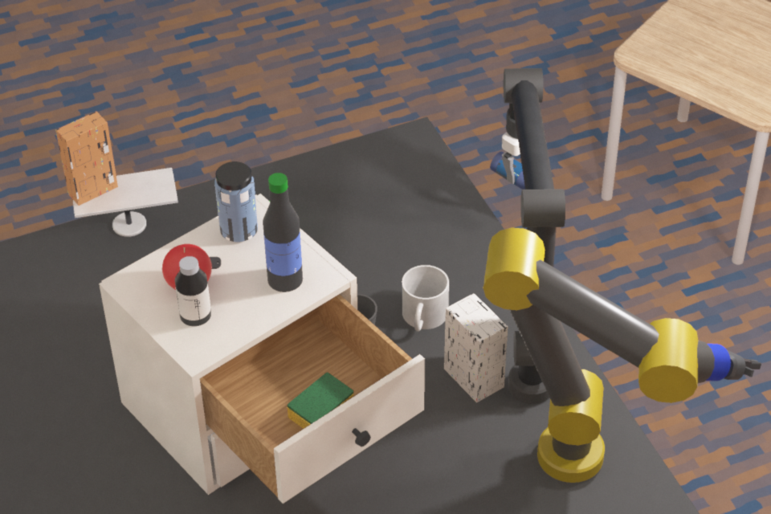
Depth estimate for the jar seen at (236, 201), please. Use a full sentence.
From the lens, the jar seen at (236, 201) is about 2.86 m away.
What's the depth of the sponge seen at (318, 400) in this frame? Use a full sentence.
The distance from the camera to the sponge seen at (318, 400) is 2.83 m.
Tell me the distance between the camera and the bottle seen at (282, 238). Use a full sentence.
Relative to the camera, the bottle seen at (282, 238) sits at a depth of 2.76 m.
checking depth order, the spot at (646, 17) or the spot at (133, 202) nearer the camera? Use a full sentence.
Weighing the spot at (646, 17) against the spot at (133, 202) for camera distance, the nearer is the spot at (133, 202).
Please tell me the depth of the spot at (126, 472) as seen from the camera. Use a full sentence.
The spot at (126, 472) appears at a camera distance of 2.98 m.
